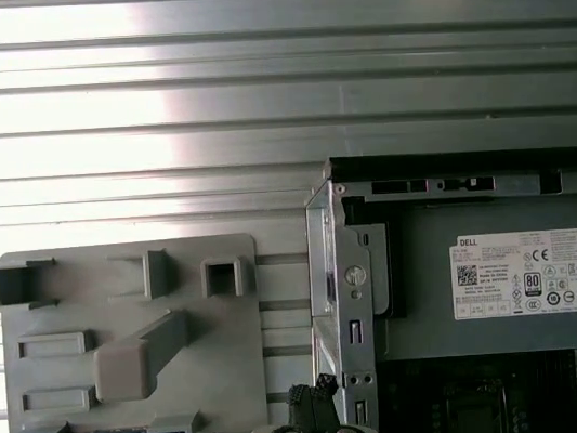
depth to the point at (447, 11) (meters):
0.391
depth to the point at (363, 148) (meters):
0.379
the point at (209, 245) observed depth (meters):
0.365
